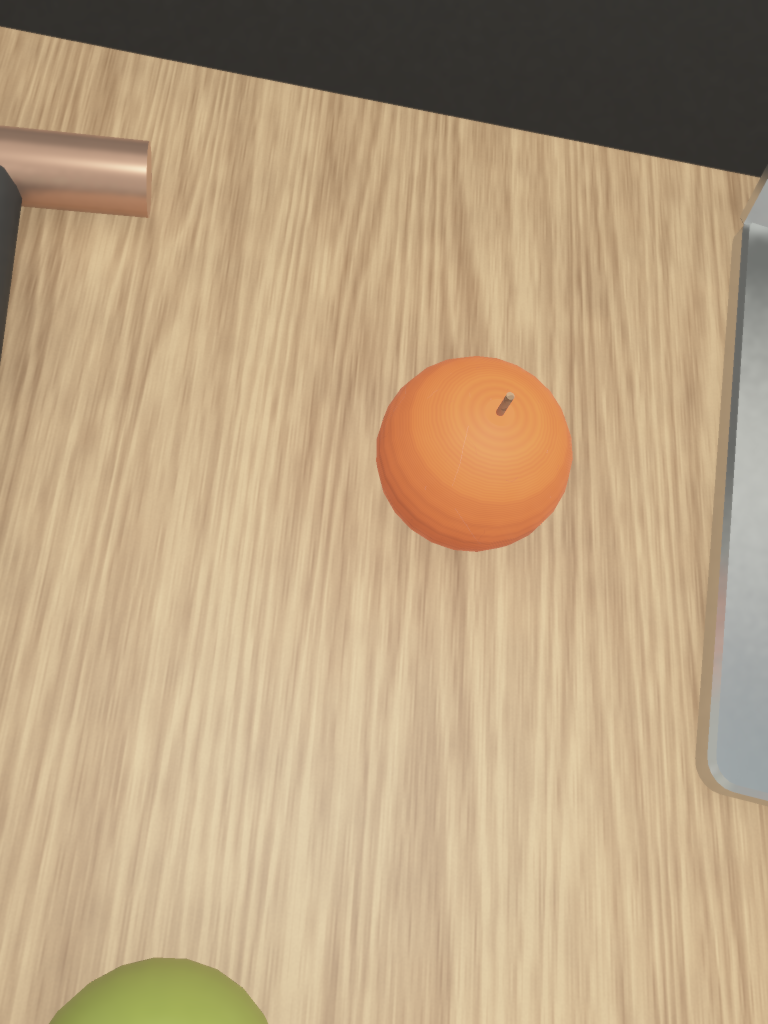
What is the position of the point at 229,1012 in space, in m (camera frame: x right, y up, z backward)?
(-0.036, -0.117, -0.216)

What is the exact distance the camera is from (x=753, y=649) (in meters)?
0.314

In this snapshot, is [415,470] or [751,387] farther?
[751,387]

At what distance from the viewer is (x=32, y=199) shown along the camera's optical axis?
325mm

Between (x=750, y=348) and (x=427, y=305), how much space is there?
128mm

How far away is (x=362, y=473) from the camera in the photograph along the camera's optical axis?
32.4cm

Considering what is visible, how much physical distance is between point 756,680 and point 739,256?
0.588 ft

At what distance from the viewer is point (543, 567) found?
1.062ft

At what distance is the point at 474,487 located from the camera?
27.3cm

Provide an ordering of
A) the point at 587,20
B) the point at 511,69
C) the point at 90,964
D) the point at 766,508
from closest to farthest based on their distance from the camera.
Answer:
the point at 90,964
the point at 766,508
the point at 587,20
the point at 511,69

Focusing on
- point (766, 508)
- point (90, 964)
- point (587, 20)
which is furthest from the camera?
point (587, 20)

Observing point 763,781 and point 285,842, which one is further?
point 763,781

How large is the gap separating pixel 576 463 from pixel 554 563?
4.1 cm

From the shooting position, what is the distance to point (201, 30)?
687 mm

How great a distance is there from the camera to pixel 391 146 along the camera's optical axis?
1.253 ft

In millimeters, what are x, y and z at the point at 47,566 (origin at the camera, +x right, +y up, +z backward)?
(-106, -17, -292)

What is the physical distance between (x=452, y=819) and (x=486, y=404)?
5.03 inches

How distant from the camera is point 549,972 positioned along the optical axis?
275 mm

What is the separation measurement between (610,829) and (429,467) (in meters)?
0.129

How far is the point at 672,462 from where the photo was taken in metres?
0.350

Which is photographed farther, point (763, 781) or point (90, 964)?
point (763, 781)

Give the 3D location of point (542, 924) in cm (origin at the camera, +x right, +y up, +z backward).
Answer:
(4.8, -12.4, -28.0)

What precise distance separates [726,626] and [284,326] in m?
0.189
